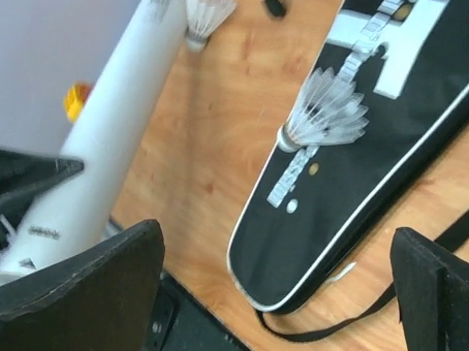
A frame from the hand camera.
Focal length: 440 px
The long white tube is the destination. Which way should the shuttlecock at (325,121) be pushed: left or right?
Left
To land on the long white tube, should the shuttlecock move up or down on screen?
Down
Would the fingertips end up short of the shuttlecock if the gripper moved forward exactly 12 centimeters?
Yes
